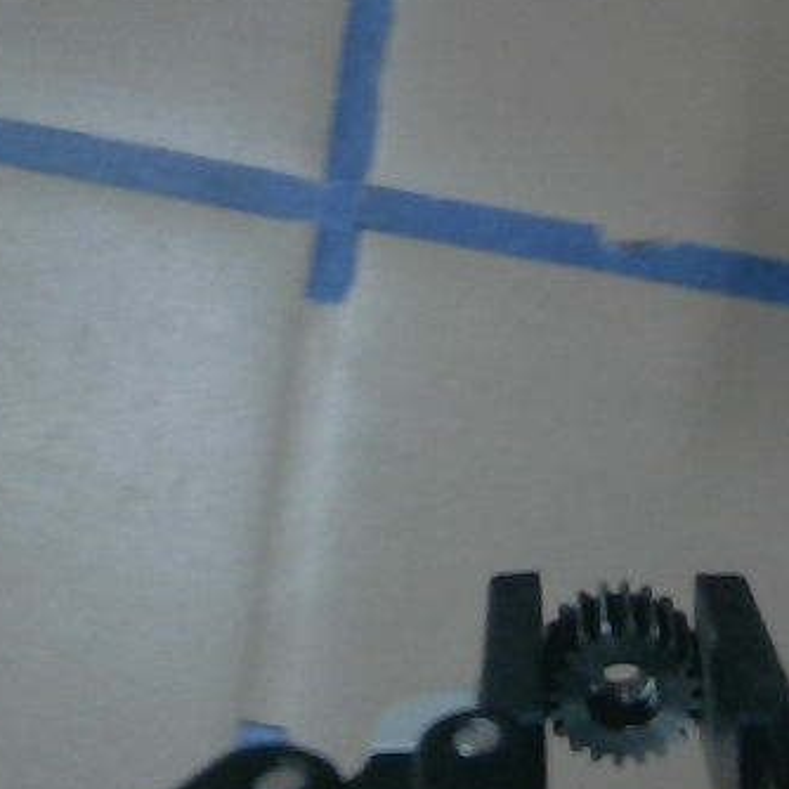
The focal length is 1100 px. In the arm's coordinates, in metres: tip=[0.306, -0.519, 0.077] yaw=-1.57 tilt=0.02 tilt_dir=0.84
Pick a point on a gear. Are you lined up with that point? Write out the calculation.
Gear: at (622, 667)
Spot straight below the gripper: (597, 474)
Gap right in the picture ≈ -0.001 m
Gap up in the picture ≈ 0.008 m (as if seen from straight overhead; perspective puts the point's pixel below the landing spot)
Picture right, in the arm's axes = (cos(yaw), sin(yaw)) = (cos(-1.57), sin(-1.57)) = (0.001, -1.000)
Picture up, in the arm's axes = (-sin(yaw), cos(yaw)) = (1.000, 0.001)
Move = gap right × picture right + gap up × picture up = -0.001 × (0.001, -1.000) + 0.008 × (1.000, 0.001) = (0.008, 0.001) m
Target = tip + move = (0.306, -0.519) + (0.008, 0.001) = (0.314, -0.518) m
Distance to move = √(0.008² + 0.001²) = 0.008 m
Lined up (within 0.02 m)? 0.008 < 0.02, so yes
